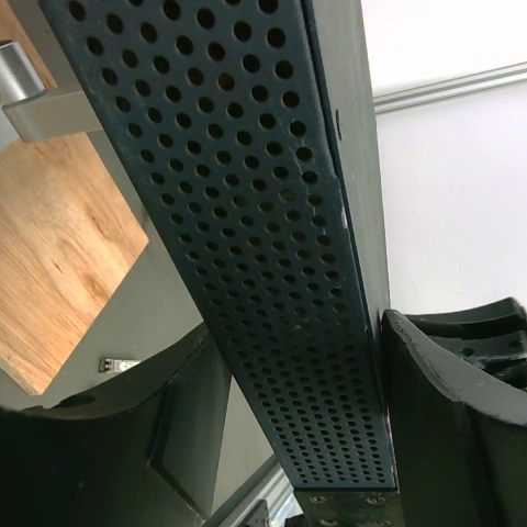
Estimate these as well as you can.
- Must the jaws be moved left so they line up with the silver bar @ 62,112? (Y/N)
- Y
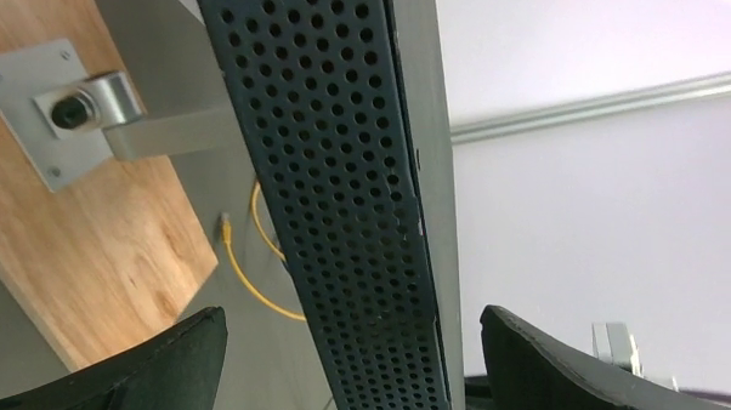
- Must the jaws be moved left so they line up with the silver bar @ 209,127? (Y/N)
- Y
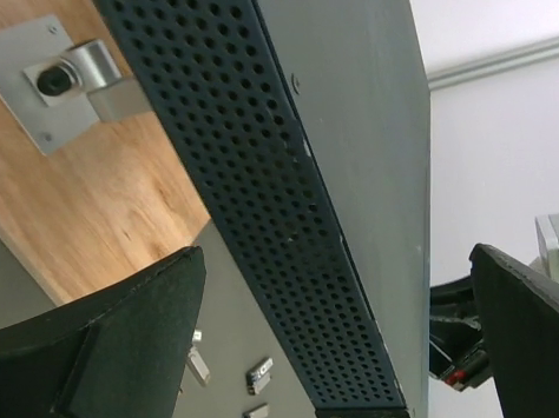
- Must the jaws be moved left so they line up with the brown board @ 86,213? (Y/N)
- Y
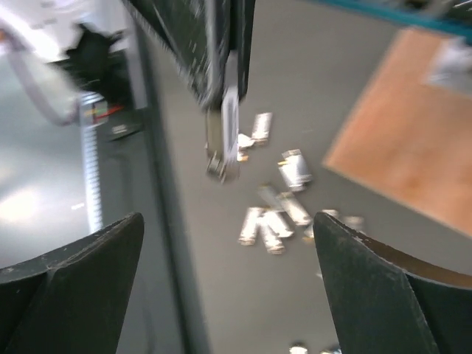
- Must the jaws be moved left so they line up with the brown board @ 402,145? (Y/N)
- N
